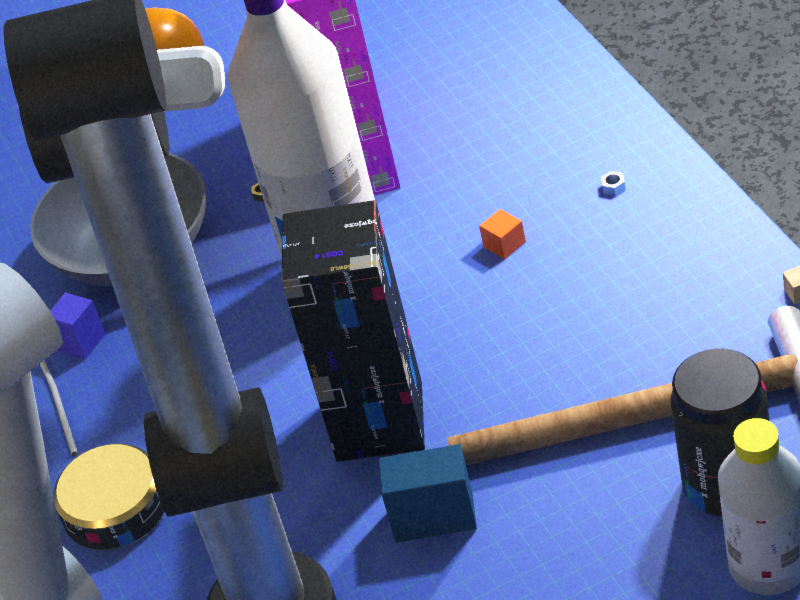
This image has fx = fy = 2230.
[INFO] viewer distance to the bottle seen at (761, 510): 5.0 ft
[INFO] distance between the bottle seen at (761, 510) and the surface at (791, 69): 5.7 ft
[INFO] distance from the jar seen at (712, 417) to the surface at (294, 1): 1.7 ft
